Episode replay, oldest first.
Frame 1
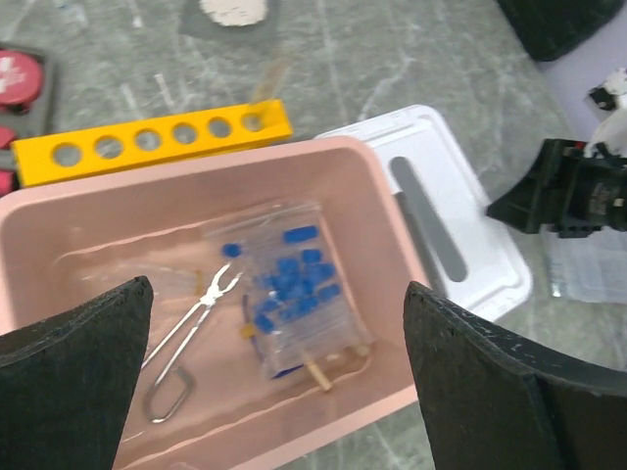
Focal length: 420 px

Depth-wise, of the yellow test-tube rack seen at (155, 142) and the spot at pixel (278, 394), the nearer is the yellow test-tube rack seen at (155, 142).
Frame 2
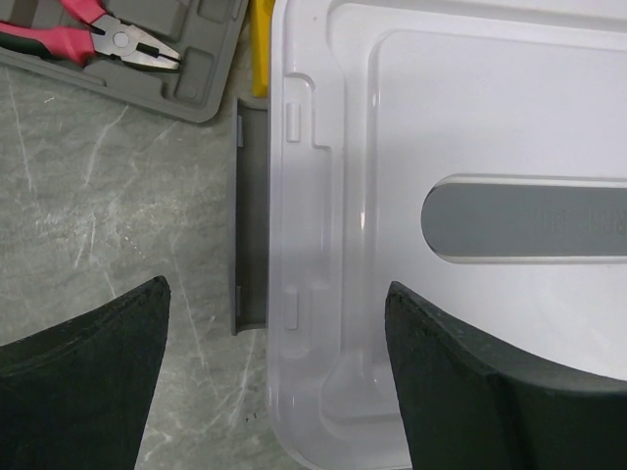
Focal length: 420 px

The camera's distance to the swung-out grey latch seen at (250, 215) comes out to eighteen centimetres.
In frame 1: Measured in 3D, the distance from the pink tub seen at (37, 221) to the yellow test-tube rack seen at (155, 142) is twelve centimetres.
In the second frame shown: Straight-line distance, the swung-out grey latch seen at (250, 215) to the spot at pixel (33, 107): twenty centimetres.
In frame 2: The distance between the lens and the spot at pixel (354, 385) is seventeen centimetres.
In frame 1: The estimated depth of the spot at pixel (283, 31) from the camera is fifty-five centimetres.
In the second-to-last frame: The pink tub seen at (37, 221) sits twenty-seven centimetres from the camera.
